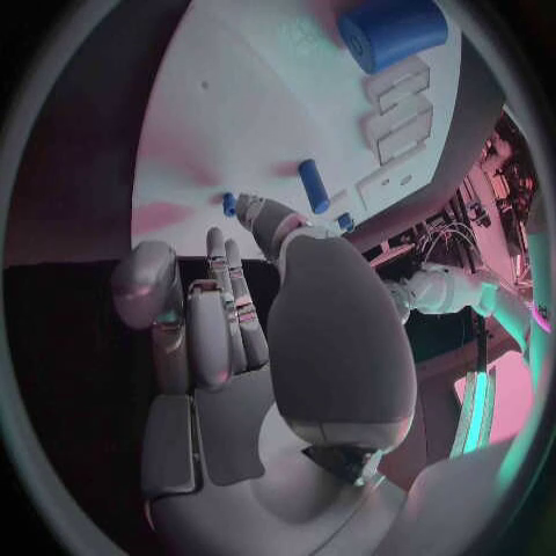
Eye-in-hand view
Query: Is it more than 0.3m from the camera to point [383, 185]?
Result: no
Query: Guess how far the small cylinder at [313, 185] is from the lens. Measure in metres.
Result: Maybe 0.119m.
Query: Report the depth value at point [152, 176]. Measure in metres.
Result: Estimated at 0.088m.
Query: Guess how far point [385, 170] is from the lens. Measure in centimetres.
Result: Estimated at 16.1cm.
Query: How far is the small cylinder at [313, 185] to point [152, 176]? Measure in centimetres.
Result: 12.9cm or so.
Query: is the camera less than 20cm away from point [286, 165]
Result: yes
